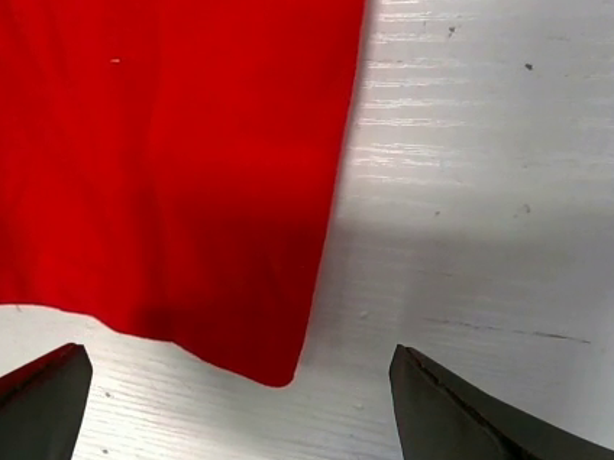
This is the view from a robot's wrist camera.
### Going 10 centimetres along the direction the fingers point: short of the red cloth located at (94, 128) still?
Nope.

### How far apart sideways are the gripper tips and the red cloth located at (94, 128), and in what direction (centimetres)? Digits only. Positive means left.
+3.8

